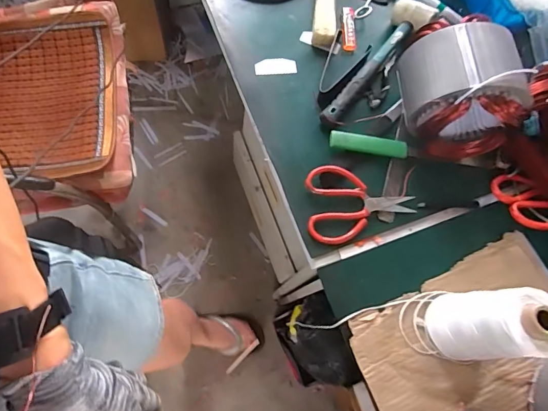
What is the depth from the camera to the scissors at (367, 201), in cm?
58.3
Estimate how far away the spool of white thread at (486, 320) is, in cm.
45.2
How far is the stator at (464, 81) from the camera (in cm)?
58.4
